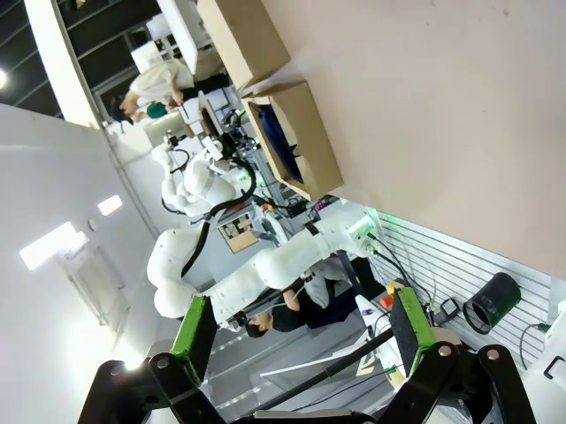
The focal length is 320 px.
<question>As seen in the photo, which lies farther from the camera: the spot at (120, 180) or the spot at (504, 152)?</question>
<answer>The spot at (120, 180).</answer>
<question>The spot at (559, 193) to the spot at (72, 195), how far (inches)? A rough figure will do.</question>
<answer>Straight line: 159 inches.</answer>
<question>So how far away from us is the spot at (402, 274) in this picture (inches)? A rough figure will do.</question>
<answer>Around 37 inches.</answer>
<question>How far is the spot at (72, 195) from where the picture was taken (inches)? A rough figure will do.</question>
<answer>It's roughly 126 inches from the lens.</answer>
<question>Please tell me whether the spot at (51, 238) or the spot at (559, 193) is farther from the camera.</question>
<answer>The spot at (51, 238) is more distant.</answer>
<question>Checking: how far is the spot at (120, 180) from the spot at (51, 238) (inches)? A rough figure will do.</question>
<answer>Roughly 131 inches.</answer>
<question>What's the camera's distance to the spot at (485, 101) (inches)? A rough figure will do.</question>
<answer>I'd say 10 inches.</answer>
